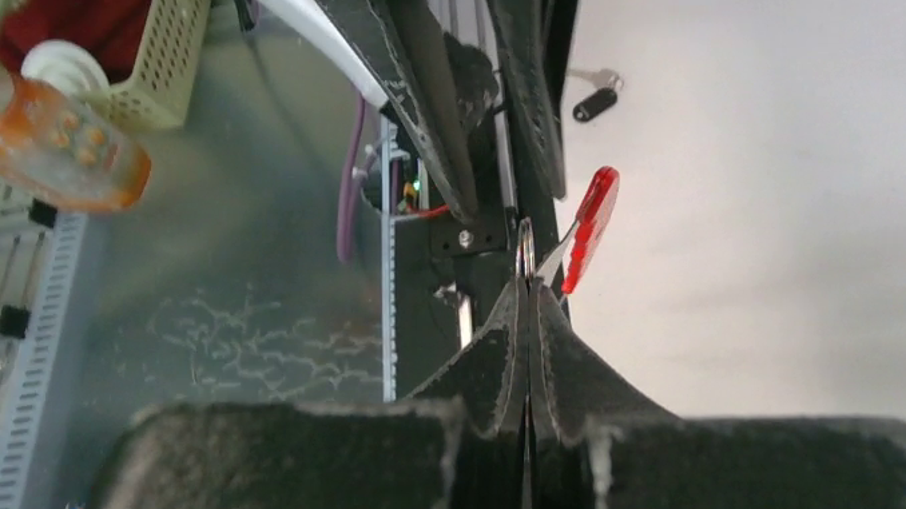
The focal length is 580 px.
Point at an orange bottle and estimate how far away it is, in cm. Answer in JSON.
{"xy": [59, 152], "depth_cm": 51.4}
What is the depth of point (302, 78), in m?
0.645
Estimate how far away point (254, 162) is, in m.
0.607
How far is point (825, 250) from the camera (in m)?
0.479
